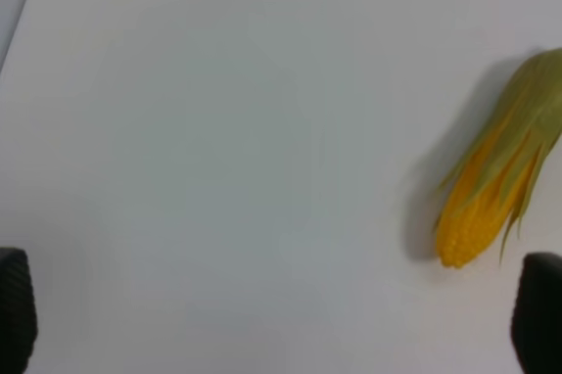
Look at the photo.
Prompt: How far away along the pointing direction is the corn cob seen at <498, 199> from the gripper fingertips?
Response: ~24.4 centimetres

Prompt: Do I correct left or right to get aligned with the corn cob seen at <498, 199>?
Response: Right

